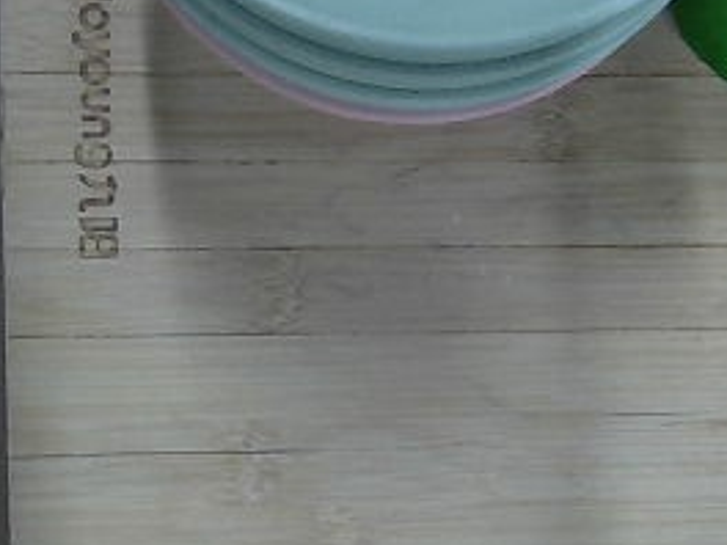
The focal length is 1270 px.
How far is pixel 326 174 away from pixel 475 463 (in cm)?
8.5

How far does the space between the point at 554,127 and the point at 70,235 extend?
128 millimetres

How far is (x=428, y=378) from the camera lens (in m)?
0.332

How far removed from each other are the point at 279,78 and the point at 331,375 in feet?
0.315

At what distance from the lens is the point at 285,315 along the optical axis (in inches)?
12.99

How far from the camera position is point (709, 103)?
1.106ft

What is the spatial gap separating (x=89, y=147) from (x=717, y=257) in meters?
0.166

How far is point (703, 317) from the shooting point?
1.103ft

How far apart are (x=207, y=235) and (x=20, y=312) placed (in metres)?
0.052

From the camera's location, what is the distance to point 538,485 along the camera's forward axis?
333mm

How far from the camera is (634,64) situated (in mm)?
336

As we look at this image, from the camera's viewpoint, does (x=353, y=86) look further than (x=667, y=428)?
No

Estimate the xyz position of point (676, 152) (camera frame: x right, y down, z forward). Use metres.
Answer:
(0.082, -0.031, 0.336)

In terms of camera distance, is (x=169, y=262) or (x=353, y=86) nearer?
(x=353, y=86)

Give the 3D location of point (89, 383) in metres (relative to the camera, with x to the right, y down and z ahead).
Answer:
(-0.070, 0.029, 0.327)

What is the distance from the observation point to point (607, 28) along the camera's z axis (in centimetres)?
23.0

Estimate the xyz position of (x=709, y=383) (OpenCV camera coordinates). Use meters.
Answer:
(0.092, 0.030, 0.336)

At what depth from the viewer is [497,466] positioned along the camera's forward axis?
1.091ft

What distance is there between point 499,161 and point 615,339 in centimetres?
5.6

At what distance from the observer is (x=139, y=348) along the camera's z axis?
0.328 metres

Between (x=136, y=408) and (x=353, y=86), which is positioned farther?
(x=136, y=408)
